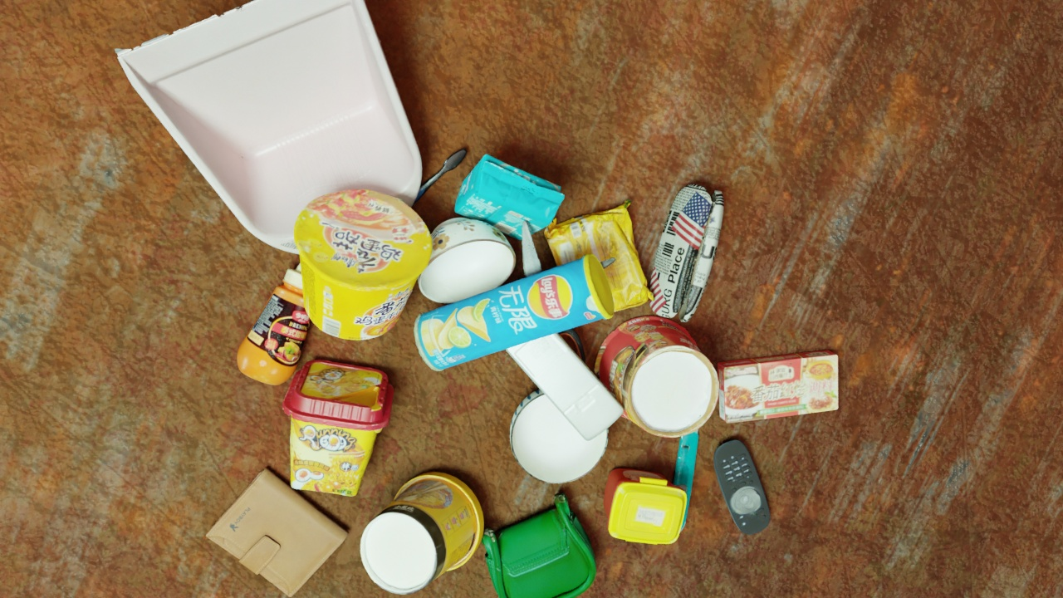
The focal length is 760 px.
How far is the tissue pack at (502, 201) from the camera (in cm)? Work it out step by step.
Edge pixels: (464, 179), (554, 219)
Actual size ≈ 10.8 cm
Size in the image = √((554 - 464)² + (219 - 179)²) = 98 px
Depth = focal length × actual size / size in the image = 760 × 10.8 / 98 = 83.8 cm
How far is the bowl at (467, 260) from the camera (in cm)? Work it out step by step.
Edge pixels: (424, 269), (514, 269)
Actual size ≈ 10.2 cm
Size in the image = 514 - 424 = 90 px
Depth = focal length × actual size / size in the image = 760 × 10.2 / 90 = 86.1 cm
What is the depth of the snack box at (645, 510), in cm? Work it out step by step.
Edge pixels: (603, 505), (687, 505)
Actual size ≈ 10.4 cm
Size in the image = 687 - 603 = 84 px
Depth = focal length × actual size / size in the image = 760 × 10.4 / 84 = 94.1 cm
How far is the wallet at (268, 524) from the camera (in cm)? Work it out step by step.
Edge pixels: (235, 500), (319, 567)
Actual size ≈ 13.0 cm
Size in the image = √((319 - 235)² + (567 - 500)²) = 107 px
Depth = focal length × actual size / size in the image = 760 × 13.0 / 107 = 92.3 cm
